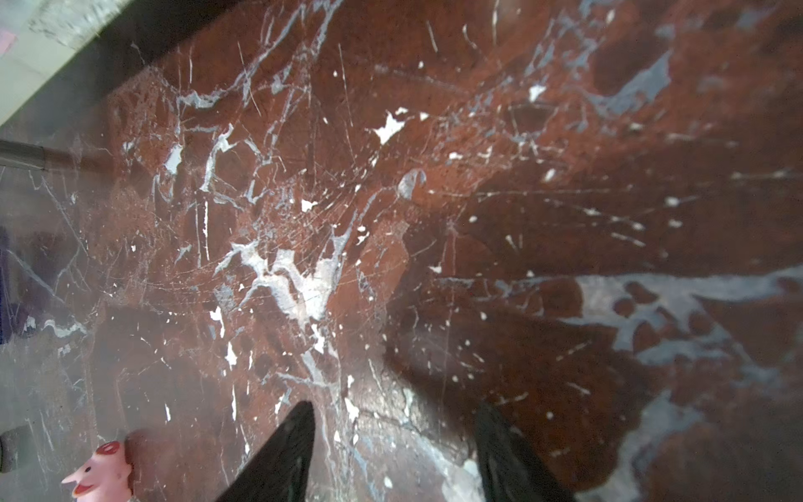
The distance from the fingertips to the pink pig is 25.1 centimetres.
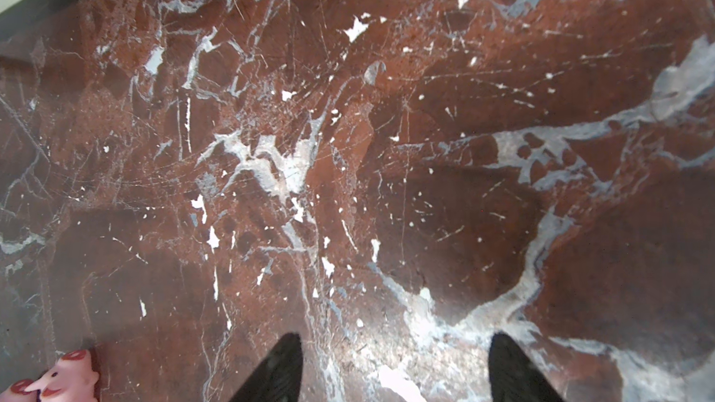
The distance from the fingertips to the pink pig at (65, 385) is 27.2 centimetres.
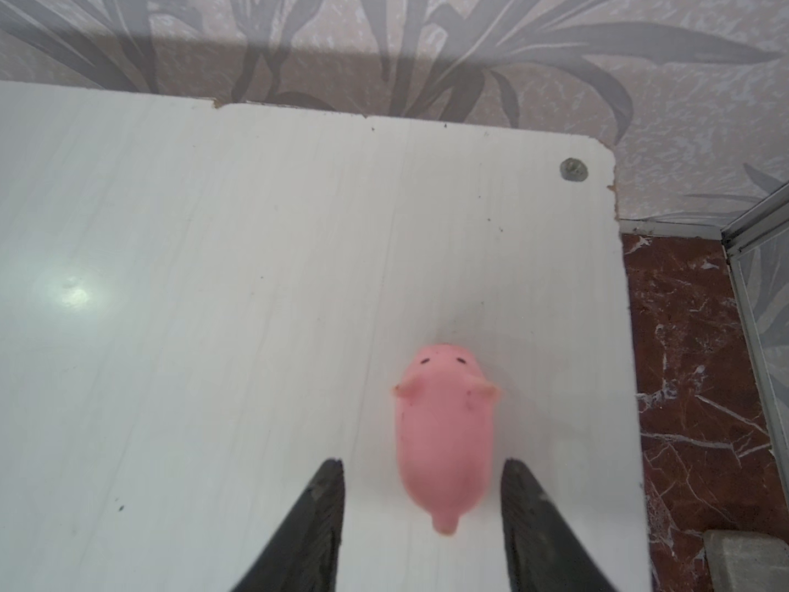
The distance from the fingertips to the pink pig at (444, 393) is 2.2 centimetres.
